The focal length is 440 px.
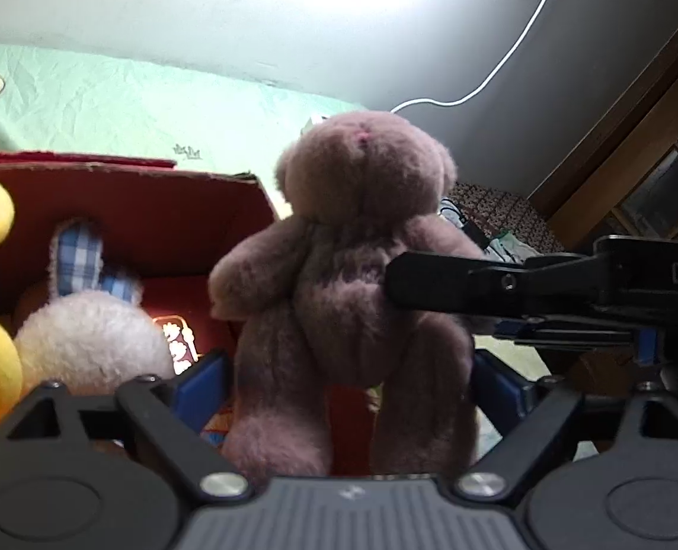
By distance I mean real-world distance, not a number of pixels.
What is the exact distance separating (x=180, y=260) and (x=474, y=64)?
77.6 centimetres

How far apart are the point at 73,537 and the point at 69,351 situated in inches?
4.86

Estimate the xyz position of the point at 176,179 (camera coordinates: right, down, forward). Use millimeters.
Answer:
(-86, -50, 220)

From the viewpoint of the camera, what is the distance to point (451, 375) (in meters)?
0.133

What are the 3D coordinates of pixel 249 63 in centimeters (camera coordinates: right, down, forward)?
(-13.7, -31.3, 59.7)

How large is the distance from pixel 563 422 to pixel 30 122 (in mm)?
469

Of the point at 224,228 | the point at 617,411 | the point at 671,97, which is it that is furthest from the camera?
the point at 671,97

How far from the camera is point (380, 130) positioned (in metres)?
0.139

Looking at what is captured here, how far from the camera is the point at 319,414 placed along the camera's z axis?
13.5 centimetres

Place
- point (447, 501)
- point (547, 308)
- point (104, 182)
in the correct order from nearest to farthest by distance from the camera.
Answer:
point (447, 501) → point (547, 308) → point (104, 182)

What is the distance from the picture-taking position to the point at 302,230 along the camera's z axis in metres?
0.148

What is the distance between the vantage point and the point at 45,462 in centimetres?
5.9

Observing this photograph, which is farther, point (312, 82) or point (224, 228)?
point (312, 82)

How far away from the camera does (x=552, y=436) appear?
0.073m

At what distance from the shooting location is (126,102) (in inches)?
17.07

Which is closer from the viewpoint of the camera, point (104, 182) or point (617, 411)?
point (617, 411)

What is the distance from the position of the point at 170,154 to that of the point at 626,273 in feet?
1.412

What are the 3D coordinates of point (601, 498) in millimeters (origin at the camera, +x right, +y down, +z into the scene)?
(39, 34, 52)

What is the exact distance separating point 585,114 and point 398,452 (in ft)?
4.554

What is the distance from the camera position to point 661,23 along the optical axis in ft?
3.008

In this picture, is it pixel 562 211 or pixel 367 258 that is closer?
pixel 367 258

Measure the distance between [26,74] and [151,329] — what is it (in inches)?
16.18

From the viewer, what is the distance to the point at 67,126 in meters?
0.361
